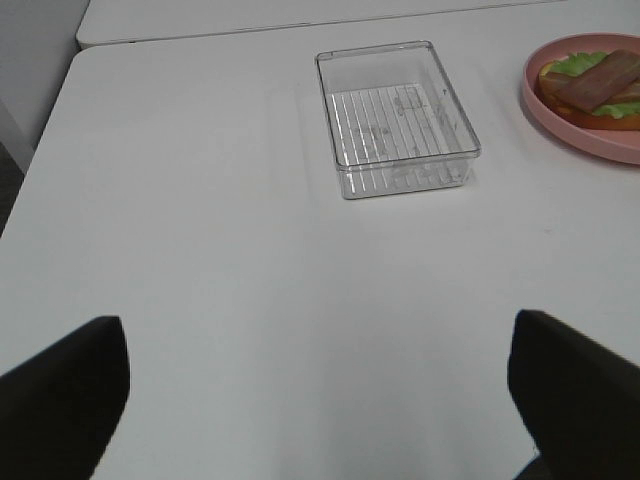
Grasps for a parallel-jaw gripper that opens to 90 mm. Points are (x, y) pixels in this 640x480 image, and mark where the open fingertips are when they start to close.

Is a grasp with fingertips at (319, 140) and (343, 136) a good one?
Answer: Yes

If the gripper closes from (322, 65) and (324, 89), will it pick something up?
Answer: No

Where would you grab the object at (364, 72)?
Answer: [[424, 115], [458, 88]]

